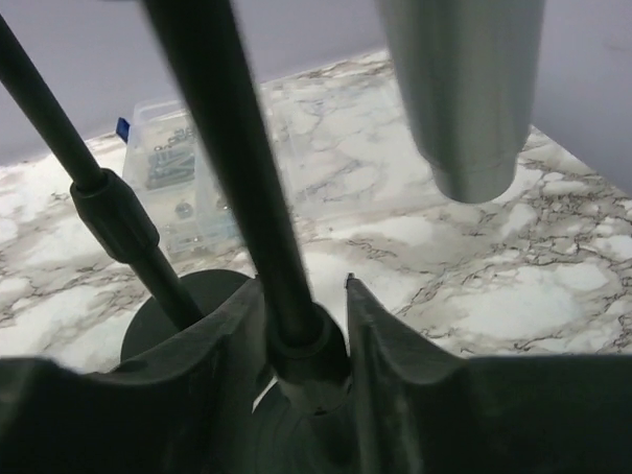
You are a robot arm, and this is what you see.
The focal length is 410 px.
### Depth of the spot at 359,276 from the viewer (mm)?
Depth: 305 millimetres.

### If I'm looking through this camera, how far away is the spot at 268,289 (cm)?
The spot at 268,289 sits about 9.0 centimetres away.

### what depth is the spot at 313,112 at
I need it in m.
Maybe 0.451 metres.

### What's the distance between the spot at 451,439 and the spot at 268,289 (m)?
Estimated: 0.053 metres.

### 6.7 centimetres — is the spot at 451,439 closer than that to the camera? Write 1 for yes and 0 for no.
1

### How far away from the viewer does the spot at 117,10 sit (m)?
Maybe 0.408 metres.

